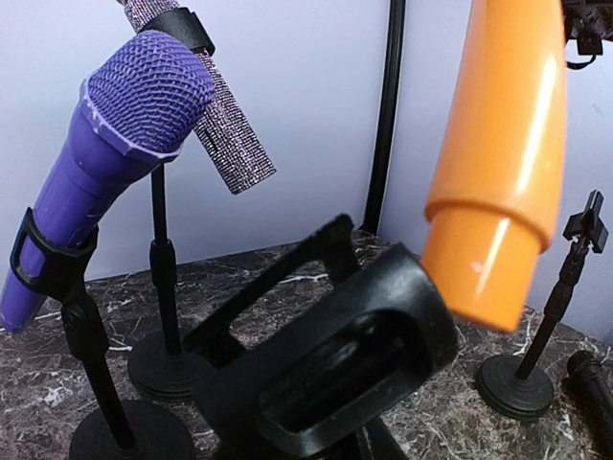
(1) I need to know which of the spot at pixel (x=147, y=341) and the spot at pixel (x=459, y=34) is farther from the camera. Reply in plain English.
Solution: Ranking the spot at pixel (x=147, y=341) and the spot at pixel (x=459, y=34) by depth, the farther comes out as the spot at pixel (x=459, y=34).
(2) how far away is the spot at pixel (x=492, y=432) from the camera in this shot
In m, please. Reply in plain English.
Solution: The camera sees the spot at pixel (x=492, y=432) at a depth of 0.060 m.
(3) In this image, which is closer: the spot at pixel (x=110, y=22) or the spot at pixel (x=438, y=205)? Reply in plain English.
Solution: In the depth comparison of the spot at pixel (x=110, y=22) and the spot at pixel (x=438, y=205), the closer one is the spot at pixel (x=438, y=205).
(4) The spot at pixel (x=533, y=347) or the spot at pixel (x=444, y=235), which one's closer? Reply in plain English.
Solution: Depth-wise, of the spot at pixel (x=444, y=235) and the spot at pixel (x=533, y=347), the nearer is the spot at pixel (x=444, y=235).
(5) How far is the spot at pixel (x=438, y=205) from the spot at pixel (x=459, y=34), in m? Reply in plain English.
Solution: The spot at pixel (x=438, y=205) and the spot at pixel (x=459, y=34) sit about 0.784 m from each other.
